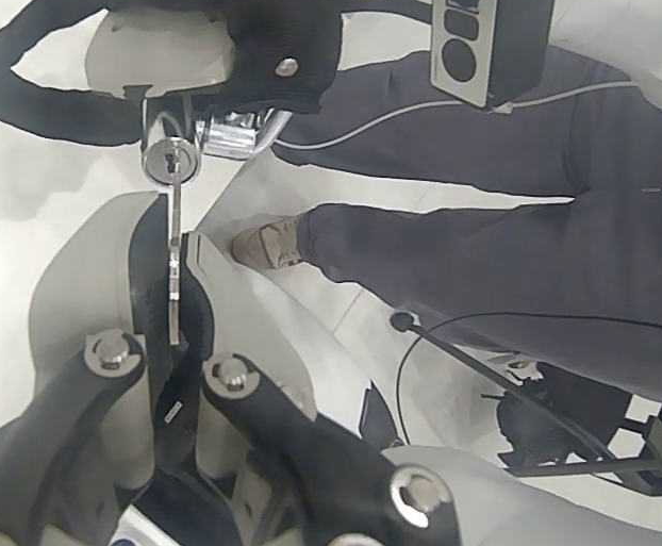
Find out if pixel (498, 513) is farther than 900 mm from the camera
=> no
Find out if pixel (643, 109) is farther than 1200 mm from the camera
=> no
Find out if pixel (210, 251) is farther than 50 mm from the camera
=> yes
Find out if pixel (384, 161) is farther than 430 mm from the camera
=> yes
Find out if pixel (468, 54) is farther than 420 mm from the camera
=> no
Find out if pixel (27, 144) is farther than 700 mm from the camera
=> no
